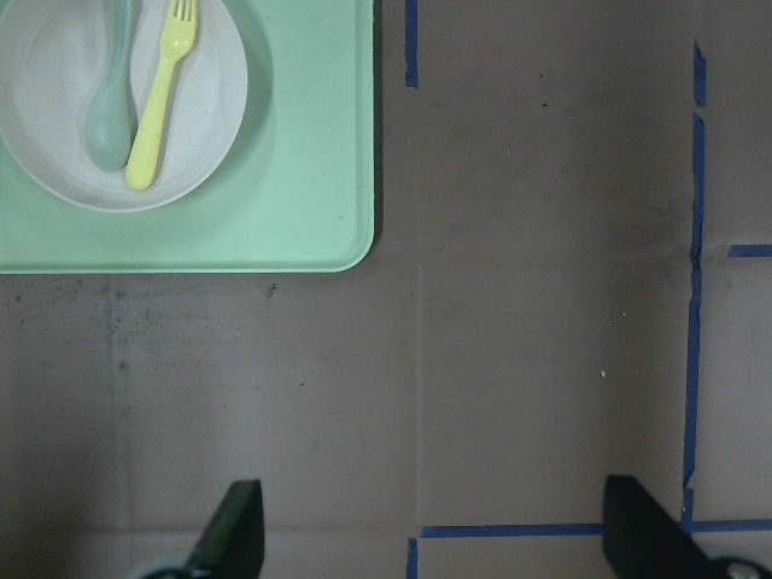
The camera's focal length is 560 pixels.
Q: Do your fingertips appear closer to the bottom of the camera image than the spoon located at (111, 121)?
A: Yes.
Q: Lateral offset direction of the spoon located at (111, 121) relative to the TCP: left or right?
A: Left.
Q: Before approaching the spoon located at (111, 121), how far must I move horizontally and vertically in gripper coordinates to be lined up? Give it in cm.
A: Left 23.0 cm; up 15.8 cm.
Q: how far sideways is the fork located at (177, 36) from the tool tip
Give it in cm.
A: Left 17.6 cm.
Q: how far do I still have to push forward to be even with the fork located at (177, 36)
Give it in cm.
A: 29.9 cm.
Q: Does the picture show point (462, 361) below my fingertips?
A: No.
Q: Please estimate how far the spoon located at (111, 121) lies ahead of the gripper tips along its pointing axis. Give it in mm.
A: 298 mm.
